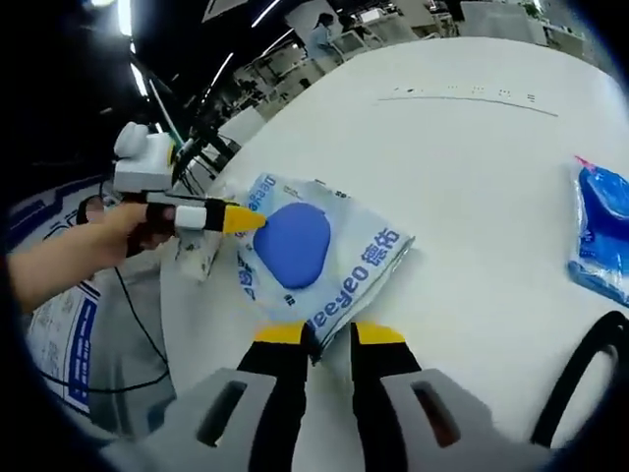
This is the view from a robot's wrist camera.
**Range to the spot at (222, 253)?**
Estimated at 27.7 centimeters.

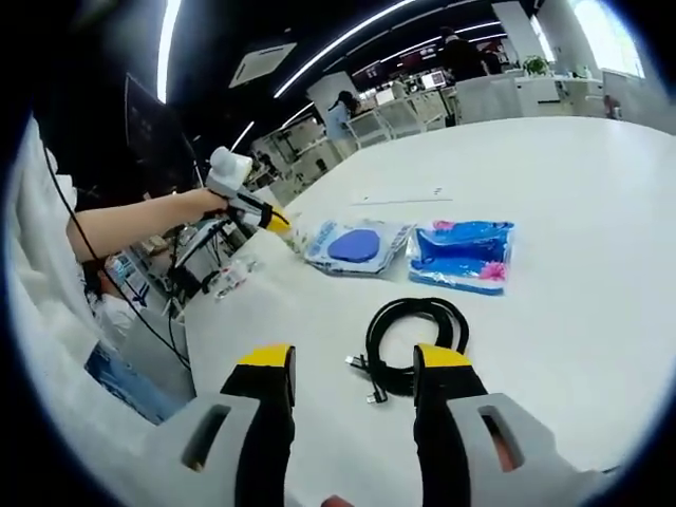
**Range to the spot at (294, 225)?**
Estimated at 44.6 centimeters.

